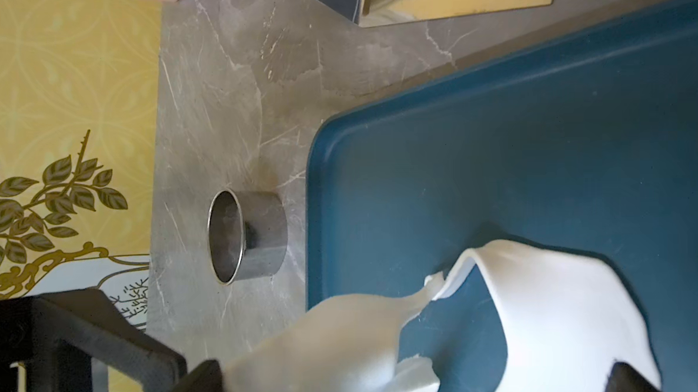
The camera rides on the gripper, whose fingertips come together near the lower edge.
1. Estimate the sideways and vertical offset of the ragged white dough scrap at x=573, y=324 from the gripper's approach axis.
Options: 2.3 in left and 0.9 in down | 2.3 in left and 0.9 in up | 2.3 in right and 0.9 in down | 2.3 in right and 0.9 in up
2.3 in right and 0.9 in down
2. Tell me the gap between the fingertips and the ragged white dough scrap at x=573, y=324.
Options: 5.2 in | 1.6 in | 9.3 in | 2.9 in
2.9 in
